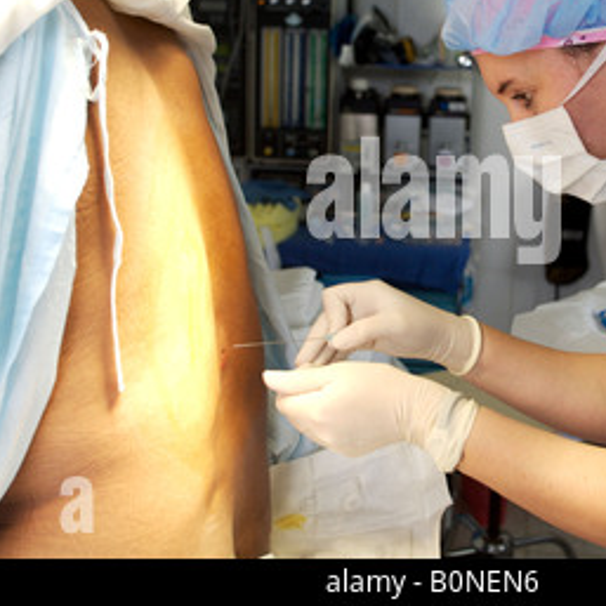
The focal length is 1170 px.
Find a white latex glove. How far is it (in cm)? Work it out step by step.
Location: (373, 409)
Edge pixels: (265, 383), (470, 427)
Apparent span = √((470 − 265)² + (427 − 383)²) = 210 px
Actual span ≈ 19.0 cm
Distance = focal length × actual span / apparent span = 1170 × 19.0 / 210 = 105.9 cm
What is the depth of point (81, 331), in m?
0.972
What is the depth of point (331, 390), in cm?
105.4
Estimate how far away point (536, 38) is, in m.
1.098
